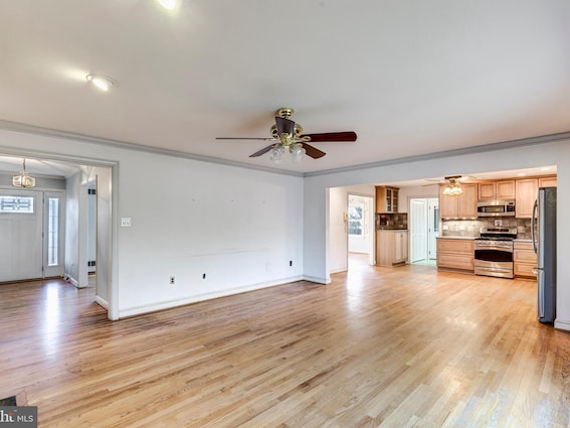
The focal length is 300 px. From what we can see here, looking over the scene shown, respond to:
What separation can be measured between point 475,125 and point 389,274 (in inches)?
188

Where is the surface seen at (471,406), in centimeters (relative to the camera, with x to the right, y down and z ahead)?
(139, 142, 220)

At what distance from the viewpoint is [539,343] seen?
3305 millimetres

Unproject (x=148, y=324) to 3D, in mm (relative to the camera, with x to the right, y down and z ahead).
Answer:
(-1802, 1459, 3983)

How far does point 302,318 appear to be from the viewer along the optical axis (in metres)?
4.19

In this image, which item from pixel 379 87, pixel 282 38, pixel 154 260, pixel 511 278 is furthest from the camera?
pixel 511 278

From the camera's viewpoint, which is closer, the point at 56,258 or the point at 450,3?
the point at 450,3

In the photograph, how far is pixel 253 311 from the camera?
4529mm

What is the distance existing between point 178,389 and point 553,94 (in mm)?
4024

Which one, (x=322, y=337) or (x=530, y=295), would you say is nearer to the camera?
(x=322, y=337)

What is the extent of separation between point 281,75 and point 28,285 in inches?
285

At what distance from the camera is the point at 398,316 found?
13.9 ft

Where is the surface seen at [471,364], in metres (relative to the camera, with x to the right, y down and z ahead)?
(1.79, 1.44, 2.84)

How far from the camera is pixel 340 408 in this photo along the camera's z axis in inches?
86.4

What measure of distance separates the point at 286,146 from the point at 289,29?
53.1 inches

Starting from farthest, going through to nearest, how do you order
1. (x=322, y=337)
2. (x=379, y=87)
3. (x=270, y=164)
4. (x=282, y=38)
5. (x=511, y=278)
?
(x=511, y=278), (x=270, y=164), (x=322, y=337), (x=379, y=87), (x=282, y=38)

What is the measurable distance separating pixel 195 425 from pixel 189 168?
12.3 feet

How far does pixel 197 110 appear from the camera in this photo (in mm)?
3002

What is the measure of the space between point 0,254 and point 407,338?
8.17 meters

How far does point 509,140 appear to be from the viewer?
3.99 meters

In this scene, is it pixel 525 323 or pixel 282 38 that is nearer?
pixel 282 38

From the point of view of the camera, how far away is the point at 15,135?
11.4 ft

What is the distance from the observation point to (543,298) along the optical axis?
3.99 metres
